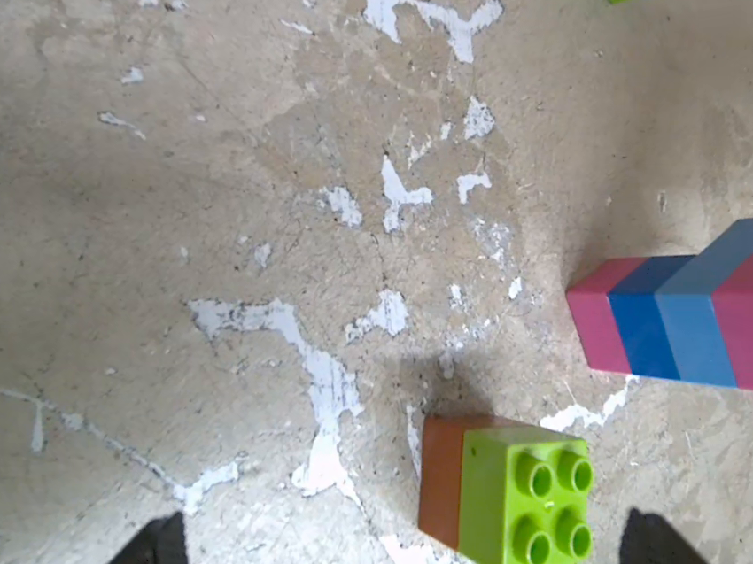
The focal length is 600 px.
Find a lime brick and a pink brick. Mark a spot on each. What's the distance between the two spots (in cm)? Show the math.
Lime brick: pixel (528, 476), depth ≈ 15.6 cm
Pink brick: pixel (587, 296), depth ≈ 22.5 cm
Offset in the image plane ≈ 5.0 cm
Depth offset = 22.5 − 15.6 = 6.9 cm
Straight-line distance = √(offset in the image plane² + depth offset²) = √(5.0² + 6.9²) = 8.5 cm
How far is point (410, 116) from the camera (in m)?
0.20
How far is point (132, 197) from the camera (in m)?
0.15
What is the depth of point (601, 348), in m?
0.23
